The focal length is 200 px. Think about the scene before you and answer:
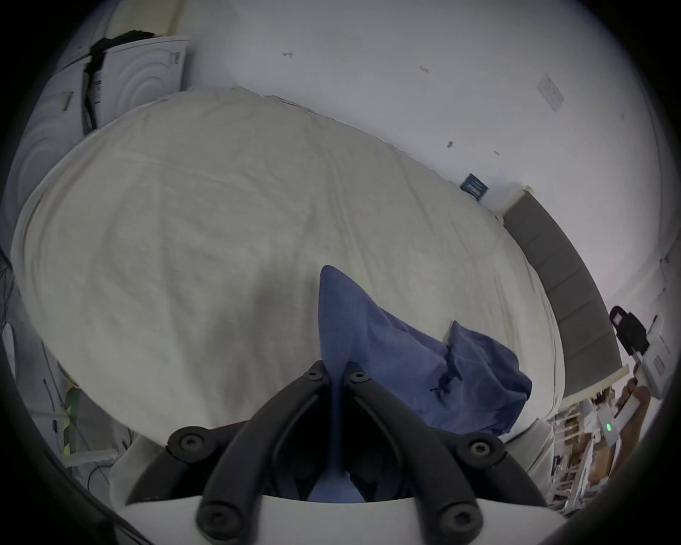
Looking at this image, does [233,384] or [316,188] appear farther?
[316,188]

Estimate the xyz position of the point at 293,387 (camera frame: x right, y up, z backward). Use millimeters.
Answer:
(-21, -52, -80)

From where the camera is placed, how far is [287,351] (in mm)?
188

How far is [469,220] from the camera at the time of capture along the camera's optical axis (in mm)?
639

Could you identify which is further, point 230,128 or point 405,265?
point 230,128

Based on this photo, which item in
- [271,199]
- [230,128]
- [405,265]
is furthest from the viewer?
[230,128]

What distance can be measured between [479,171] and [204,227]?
4.483 ft

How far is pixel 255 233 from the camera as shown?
0.812 ft

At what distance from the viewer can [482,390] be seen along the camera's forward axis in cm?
22.7

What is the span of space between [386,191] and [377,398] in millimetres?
472

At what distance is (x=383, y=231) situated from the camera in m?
0.36

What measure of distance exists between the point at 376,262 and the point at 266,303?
0.18 metres

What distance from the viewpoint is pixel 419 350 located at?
217 mm

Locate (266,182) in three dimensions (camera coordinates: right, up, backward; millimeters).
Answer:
(-127, 157, -310)

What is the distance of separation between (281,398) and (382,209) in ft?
1.29

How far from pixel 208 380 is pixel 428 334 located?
28.7 cm

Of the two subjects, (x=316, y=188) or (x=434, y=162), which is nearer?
(x=316, y=188)

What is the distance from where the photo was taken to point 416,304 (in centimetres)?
29.9

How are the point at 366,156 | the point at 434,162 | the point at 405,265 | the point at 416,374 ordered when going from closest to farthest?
the point at 416,374 → the point at 405,265 → the point at 366,156 → the point at 434,162

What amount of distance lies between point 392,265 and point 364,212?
12.1 centimetres

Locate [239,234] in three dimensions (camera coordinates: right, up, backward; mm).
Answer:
(-130, 51, -237)

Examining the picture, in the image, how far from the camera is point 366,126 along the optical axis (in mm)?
876

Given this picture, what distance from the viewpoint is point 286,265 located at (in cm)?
24.0
